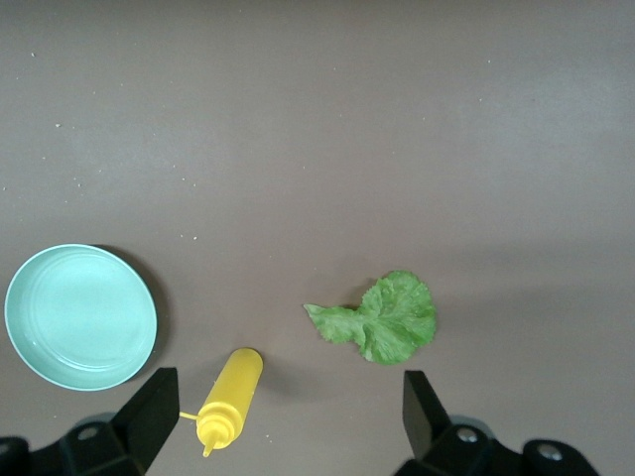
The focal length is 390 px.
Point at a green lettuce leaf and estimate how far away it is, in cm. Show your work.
Pixel: (382, 317)
Opposite edges: (332, 341), (433, 303)
Size in pixels = √((433 − 332)² + (341 − 303)²) = 108 px
Actual size ≈ 14.3 cm
Distance from the camera = focal length × actual size / size in pixels = 390 × 14.3 / 108 = 51.6 cm
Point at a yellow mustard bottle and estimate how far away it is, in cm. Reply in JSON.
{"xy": [231, 397], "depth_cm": 40.5}
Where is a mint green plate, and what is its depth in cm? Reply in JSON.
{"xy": [80, 317], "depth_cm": 51.6}
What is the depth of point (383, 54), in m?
0.467
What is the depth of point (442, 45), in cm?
46.4
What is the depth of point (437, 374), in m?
0.522
